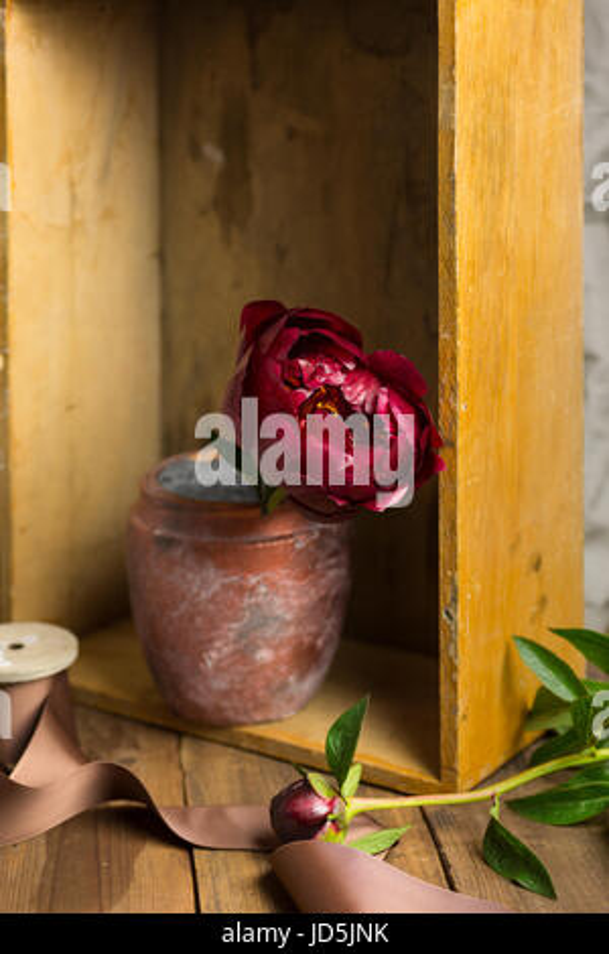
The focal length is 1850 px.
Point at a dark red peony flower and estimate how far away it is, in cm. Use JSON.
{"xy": [333, 388], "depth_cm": 100.8}
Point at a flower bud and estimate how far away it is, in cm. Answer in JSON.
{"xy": [301, 812], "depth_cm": 95.7}
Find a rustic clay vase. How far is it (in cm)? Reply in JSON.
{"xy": [232, 597], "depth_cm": 108.7}
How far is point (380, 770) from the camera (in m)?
1.064
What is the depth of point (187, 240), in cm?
129.8
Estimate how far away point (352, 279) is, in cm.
124.2
